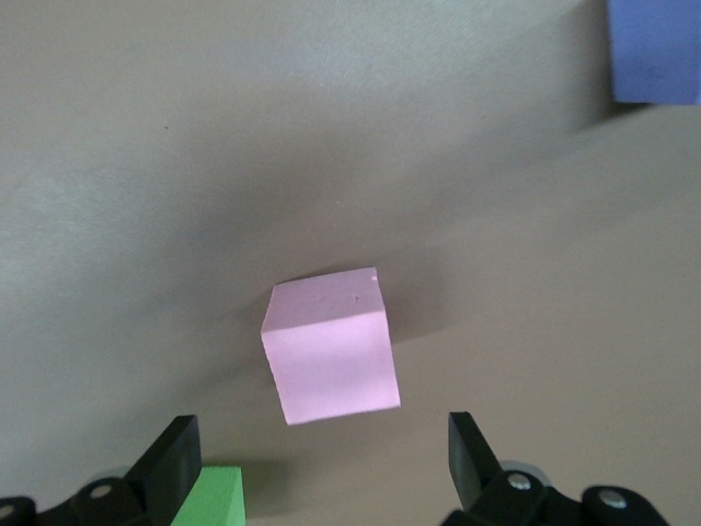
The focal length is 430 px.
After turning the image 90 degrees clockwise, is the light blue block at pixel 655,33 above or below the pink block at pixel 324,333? below
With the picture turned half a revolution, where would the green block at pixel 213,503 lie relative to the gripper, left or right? right
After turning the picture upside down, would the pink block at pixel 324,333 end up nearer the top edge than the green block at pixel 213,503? no
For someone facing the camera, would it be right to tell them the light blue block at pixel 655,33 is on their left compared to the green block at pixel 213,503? yes
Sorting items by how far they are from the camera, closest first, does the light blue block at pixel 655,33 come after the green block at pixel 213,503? no
